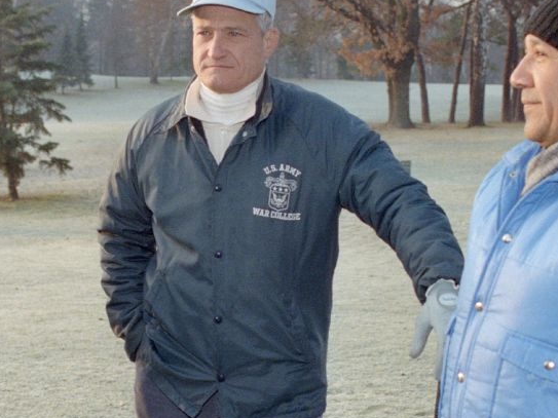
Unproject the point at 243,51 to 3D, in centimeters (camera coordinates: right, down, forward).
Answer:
(-10, -44, 329)

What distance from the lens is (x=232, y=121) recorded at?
3293 millimetres

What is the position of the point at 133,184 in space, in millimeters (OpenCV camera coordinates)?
(-427, -71, 3420)

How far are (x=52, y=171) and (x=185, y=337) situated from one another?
1861cm

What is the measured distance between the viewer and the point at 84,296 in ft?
33.5

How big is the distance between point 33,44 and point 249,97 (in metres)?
16.1

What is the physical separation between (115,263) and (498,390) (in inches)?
59.7

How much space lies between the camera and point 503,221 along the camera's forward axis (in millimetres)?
2444

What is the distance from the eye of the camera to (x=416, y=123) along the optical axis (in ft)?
118

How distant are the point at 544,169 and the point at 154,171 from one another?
1290 mm

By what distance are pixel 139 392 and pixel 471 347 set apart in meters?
1.25

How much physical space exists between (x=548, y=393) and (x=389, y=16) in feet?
99.2

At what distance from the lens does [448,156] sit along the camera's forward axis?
78.8ft

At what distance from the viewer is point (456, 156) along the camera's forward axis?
2403 centimetres

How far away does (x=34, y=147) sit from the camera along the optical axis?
62.7ft

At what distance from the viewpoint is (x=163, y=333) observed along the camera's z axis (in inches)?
130

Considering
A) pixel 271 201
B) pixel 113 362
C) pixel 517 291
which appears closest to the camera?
pixel 517 291

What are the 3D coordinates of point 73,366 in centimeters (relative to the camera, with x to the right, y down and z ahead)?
(-133, 102, 751)

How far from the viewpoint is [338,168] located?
3261 mm

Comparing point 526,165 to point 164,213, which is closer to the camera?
point 526,165

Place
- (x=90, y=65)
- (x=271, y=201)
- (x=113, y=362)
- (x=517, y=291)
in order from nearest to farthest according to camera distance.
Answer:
(x=517, y=291) < (x=271, y=201) < (x=113, y=362) < (x=90, y=65)

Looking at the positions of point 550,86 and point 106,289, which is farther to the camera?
point 106,289

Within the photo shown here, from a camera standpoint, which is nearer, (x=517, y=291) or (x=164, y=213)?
(x=517, y=291)
